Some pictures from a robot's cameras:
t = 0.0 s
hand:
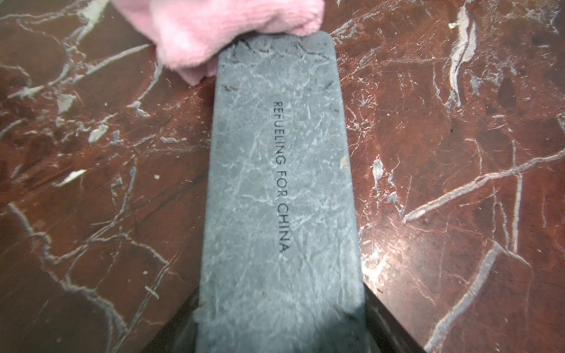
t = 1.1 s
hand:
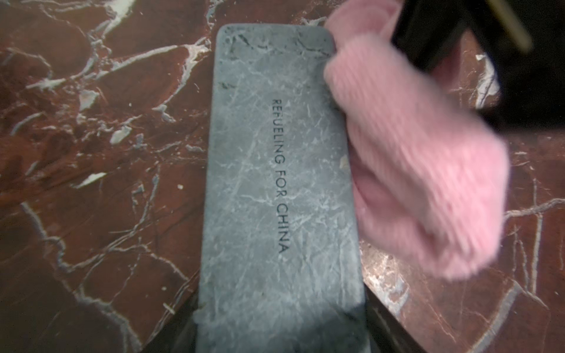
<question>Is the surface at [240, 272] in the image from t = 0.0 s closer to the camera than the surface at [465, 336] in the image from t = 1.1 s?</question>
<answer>yes</answer>
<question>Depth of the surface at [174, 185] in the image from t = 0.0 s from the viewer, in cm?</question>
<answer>11.9 cm</answer>
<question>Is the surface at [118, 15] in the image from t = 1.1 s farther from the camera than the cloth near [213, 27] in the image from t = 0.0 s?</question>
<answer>yes</answer>
